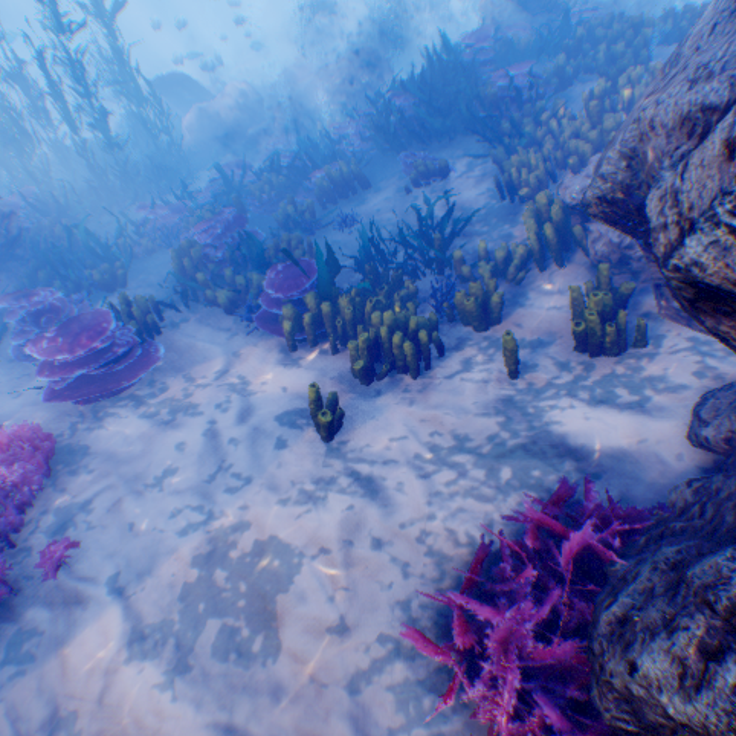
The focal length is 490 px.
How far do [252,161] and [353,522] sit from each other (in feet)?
57.5

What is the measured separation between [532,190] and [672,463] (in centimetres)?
533

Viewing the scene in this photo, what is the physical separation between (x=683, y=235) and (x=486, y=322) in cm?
373

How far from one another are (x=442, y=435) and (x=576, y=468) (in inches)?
52.6

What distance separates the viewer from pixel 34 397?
7009 mm

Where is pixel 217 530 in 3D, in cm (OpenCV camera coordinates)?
(-142, 155, 456)

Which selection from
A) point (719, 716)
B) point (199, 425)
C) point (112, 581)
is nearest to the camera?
point (719, 716)

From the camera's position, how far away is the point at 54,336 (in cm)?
650

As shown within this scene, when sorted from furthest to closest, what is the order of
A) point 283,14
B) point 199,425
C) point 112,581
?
point 283,14 > point 199,425 > point 112,581

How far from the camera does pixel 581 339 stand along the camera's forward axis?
17.5 ft

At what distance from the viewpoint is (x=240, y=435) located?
18.4 ft

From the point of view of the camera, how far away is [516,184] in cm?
810

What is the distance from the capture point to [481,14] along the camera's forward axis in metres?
14.6

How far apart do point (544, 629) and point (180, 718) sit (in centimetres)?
270

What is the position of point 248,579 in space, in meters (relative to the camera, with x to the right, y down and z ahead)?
(-1.03, 1.82, 4.12)

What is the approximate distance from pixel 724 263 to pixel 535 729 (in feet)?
8.96

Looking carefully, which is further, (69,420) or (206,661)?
(69,420)

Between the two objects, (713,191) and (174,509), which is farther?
(174,509)

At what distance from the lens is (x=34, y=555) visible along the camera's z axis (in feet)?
15.4

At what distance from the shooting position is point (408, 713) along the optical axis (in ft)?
10.6

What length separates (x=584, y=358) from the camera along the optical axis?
214 inches

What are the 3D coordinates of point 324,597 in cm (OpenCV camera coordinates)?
(-35, 188, 390)

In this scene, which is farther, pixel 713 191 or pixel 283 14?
pixel 283 14
